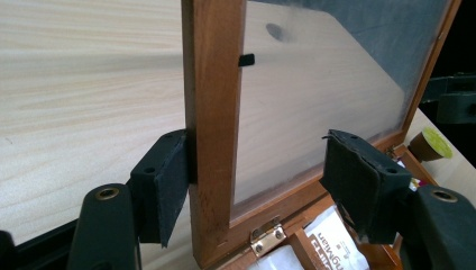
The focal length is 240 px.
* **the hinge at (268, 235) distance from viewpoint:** 14 cm
